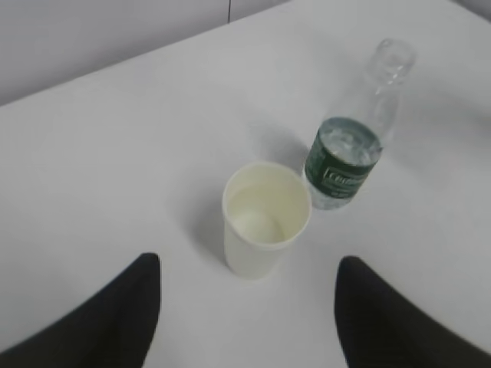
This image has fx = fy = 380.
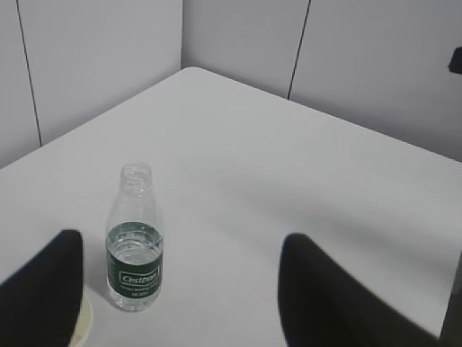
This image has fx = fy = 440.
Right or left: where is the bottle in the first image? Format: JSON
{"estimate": "right"}

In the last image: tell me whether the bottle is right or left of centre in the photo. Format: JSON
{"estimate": "left"}

